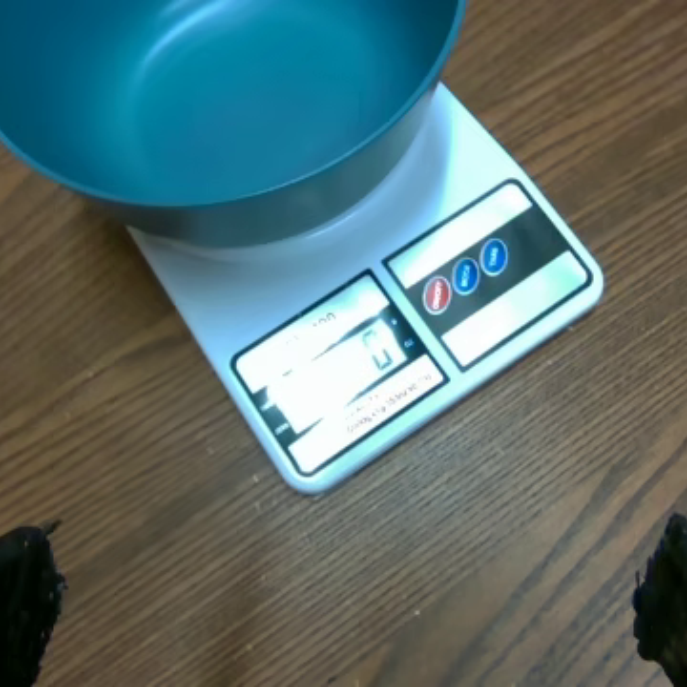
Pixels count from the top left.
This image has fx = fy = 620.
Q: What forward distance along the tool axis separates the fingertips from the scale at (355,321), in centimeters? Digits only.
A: 15.6
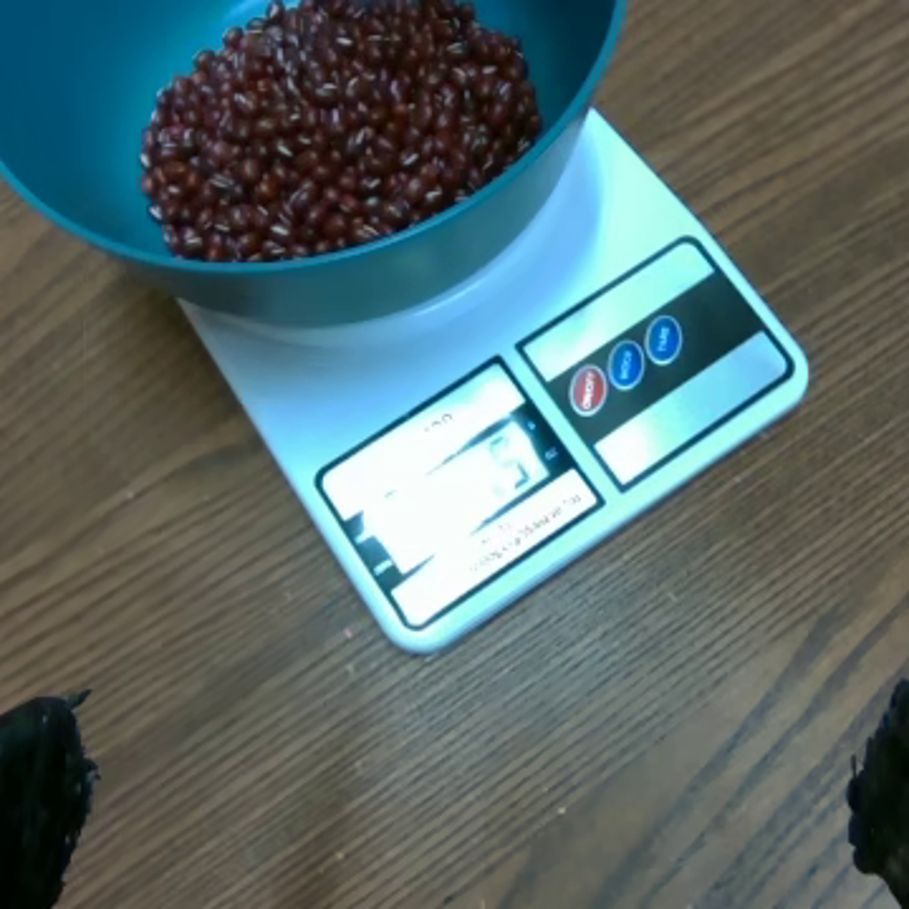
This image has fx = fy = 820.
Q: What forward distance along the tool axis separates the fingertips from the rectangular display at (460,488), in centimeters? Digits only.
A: 14.4
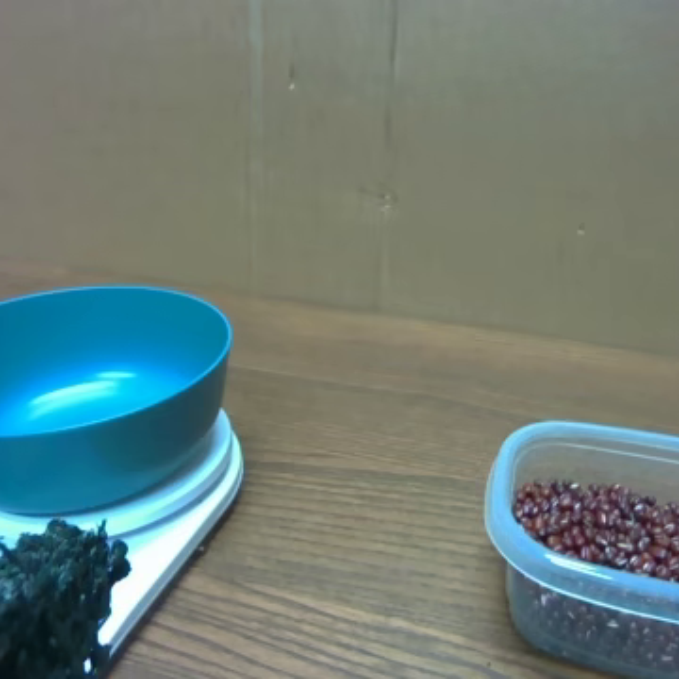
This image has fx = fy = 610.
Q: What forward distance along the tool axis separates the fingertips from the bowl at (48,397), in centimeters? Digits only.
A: 25.9
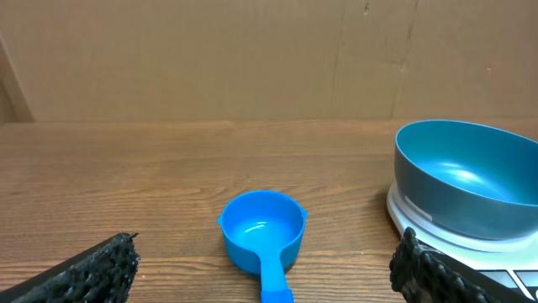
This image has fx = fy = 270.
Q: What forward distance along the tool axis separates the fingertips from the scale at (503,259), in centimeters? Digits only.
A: 12.5
